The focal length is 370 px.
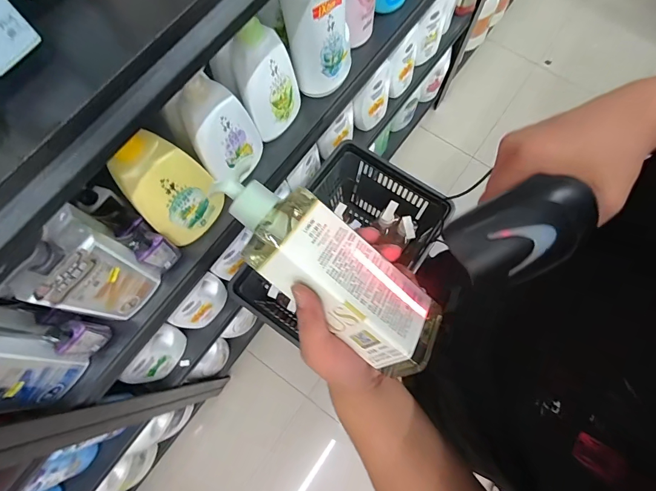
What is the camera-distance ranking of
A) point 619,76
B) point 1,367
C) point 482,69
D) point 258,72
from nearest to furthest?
point 1,367
point 258,72
point 482,69
point 619,76

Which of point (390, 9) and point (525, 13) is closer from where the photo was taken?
point (390, 9)

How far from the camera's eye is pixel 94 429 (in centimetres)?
63.9

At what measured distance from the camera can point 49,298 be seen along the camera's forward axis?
1.394 ft

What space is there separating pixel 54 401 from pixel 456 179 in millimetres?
1611

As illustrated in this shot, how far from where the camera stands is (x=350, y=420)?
1.073ft

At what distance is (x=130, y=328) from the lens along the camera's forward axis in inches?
23.21

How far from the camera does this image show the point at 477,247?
0.262m

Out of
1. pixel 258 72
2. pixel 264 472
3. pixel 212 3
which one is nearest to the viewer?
pixel 212 3

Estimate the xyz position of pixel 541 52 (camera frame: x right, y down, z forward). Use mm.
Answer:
(1183, -1069, 2040)

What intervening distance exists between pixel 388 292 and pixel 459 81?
1.757 metres

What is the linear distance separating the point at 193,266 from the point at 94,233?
7.93 inches

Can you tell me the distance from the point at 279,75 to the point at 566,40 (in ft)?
7.077

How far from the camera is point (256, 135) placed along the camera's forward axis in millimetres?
613

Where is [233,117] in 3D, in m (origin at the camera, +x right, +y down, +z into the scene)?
(-0.136, -0.186, 0.535)

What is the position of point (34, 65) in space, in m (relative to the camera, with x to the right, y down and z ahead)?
(-0.240, -0.147, 0.301)

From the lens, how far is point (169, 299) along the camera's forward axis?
623mm

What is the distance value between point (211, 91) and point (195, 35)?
17.1 centimetres

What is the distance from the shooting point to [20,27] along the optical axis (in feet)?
0.900

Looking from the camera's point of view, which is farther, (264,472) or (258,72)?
(264,472)

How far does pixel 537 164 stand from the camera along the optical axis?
0.898 ft

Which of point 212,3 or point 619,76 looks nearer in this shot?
point 212,3

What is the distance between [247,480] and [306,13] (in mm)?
1626
